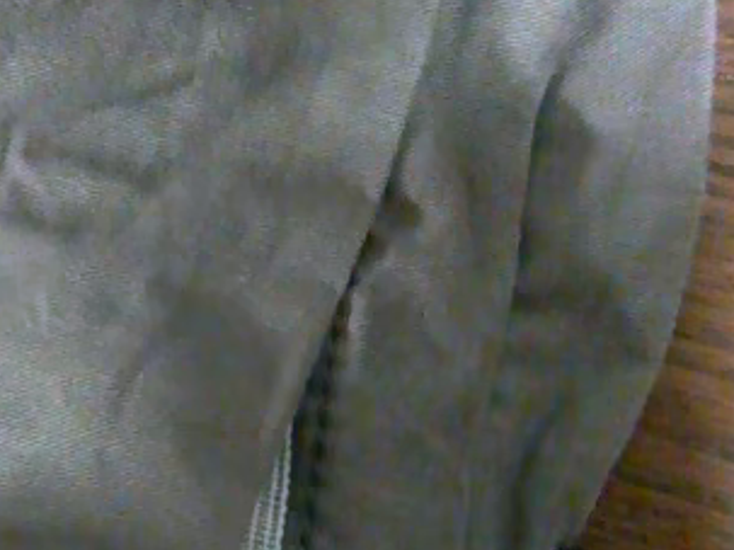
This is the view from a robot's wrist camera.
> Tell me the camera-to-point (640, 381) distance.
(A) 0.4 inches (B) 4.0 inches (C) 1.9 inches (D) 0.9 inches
(B)
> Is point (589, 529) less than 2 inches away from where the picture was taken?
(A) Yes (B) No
(B)
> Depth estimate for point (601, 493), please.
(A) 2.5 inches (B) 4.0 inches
(B)
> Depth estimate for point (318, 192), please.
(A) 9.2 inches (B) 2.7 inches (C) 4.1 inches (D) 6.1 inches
(C)
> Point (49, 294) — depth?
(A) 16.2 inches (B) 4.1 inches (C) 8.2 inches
(B)
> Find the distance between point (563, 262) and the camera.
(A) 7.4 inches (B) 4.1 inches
(B)
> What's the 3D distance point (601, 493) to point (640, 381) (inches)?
0.6 inches.
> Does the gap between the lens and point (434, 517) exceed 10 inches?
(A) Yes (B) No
(B)
